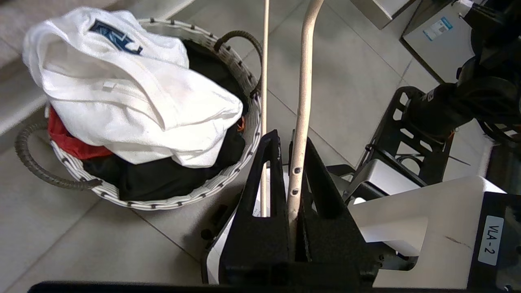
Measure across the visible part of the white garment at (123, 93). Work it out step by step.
Physical span ≈ 19.4 cm
Opposite edges: (95, 145), (155, 34)
Span in the image = sqrt((155 - 95)^2 + (145 - 34)^2) = 126 px
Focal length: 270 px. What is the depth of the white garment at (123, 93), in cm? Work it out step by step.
Depth = focal length * physical span / span in the image = 270 * 19.4 / 126 = 41.6 cm
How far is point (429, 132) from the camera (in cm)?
52.3
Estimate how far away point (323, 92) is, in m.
1.070
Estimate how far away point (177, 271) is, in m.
0.708
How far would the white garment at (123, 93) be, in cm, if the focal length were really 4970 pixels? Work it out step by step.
Depth = focal length * physical span / span in the image = 4970 * 19.4 / 126 = 765.2 cm
